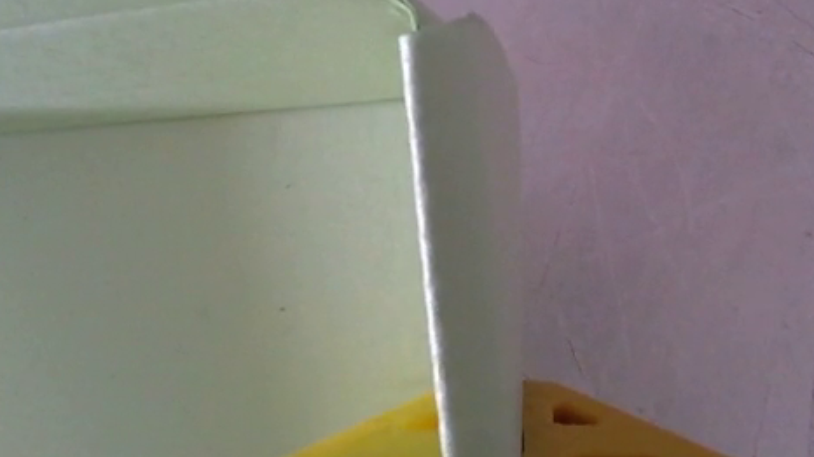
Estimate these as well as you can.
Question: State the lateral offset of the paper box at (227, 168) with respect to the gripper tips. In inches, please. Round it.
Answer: left: 2 in

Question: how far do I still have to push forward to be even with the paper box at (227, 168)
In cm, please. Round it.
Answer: approx. 7 cm

